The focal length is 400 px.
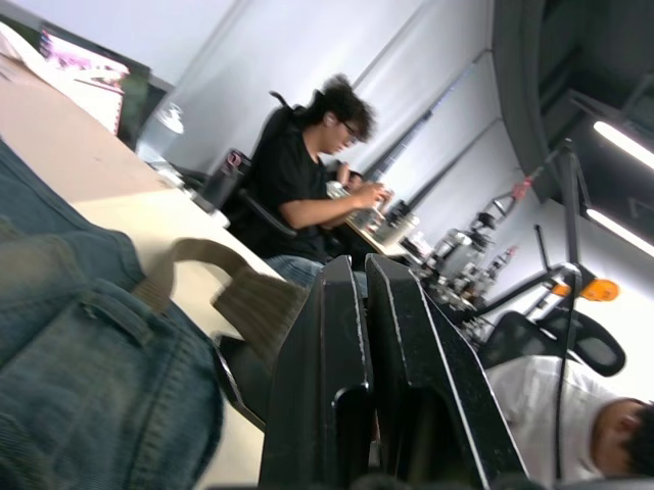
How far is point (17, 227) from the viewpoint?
297 millimetres

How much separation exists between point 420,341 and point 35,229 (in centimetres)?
34.7

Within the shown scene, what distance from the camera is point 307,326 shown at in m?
0.07

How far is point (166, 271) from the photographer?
36.4cm

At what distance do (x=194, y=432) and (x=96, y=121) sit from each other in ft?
1.75

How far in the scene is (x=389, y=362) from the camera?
6.5 centimetres

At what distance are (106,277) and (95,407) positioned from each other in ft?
0.41

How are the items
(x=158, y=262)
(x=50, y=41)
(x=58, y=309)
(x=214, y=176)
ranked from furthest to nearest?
(x=214, y=176), (x=50, y=41), (x=158, y=262), (x=58, y=309)

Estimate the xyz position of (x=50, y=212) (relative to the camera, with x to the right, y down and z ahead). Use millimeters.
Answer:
(-236, -27, 341)

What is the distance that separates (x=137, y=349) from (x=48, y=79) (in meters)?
0.52

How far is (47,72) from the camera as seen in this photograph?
0.58 metres

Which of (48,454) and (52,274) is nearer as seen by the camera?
(48,454)

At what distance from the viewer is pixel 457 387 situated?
0.197 feet

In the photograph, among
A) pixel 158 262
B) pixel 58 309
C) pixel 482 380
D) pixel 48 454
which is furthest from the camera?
pixel 158 262

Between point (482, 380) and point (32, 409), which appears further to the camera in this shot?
point (32, 409)

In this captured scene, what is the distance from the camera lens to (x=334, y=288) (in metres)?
0.07

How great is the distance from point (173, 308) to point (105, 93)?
0.68 meters

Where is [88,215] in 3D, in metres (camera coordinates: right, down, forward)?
(-0.229, -0.027, 0.385)

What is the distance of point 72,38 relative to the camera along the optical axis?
28.15 inches

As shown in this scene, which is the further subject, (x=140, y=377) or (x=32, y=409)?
(x=140, y=377)

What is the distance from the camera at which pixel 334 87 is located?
1371 mm

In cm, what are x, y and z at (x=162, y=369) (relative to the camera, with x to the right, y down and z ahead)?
(-11.4, 8.9, 28.2)
